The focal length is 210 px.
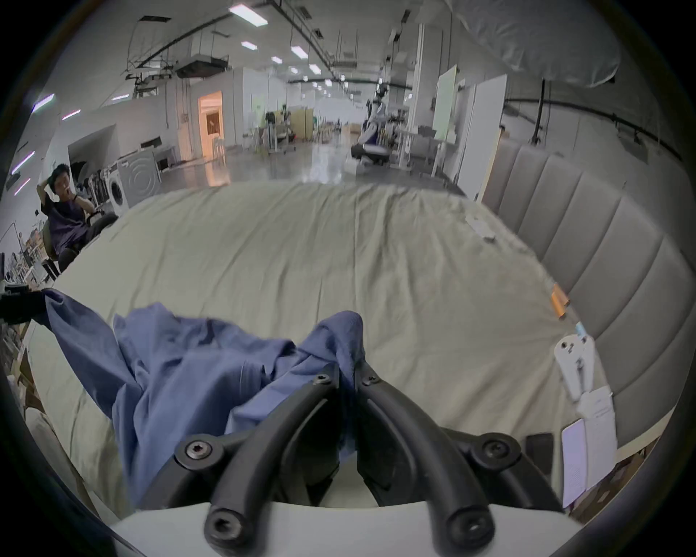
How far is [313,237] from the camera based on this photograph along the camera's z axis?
476mm

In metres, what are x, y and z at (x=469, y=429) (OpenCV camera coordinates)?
(0.154, 0.192, 0.185)

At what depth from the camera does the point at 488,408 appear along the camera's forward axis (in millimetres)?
203

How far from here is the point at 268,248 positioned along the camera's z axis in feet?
1.419

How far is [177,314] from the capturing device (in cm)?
27.8

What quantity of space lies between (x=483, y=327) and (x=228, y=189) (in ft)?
3.328

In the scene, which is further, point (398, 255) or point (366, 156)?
point (366, 156)

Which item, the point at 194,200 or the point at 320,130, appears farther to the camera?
the point at 320,130

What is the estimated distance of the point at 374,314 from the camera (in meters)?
0.321

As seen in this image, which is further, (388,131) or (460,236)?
(388,131)

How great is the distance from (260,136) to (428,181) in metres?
5.393

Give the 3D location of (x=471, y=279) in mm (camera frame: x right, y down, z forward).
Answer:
(269, 1, 399)

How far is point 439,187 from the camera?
9.216ft

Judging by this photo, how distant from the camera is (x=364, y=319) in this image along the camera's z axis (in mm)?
312

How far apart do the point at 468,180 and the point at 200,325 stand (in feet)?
10.623

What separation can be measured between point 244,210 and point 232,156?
5935 mm

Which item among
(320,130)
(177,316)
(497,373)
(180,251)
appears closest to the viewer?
(497,373)

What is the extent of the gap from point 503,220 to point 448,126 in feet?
10.273

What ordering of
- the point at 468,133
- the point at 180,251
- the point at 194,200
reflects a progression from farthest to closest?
the point at 468,133, the point at 194,200, the point at 180,251

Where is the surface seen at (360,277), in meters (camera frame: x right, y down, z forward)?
(0.022, -0.002, 0.381)

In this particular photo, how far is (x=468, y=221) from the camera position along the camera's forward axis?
624mm

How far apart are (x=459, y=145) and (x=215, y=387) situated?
3897 mm

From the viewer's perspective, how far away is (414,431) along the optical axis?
5.3 cm
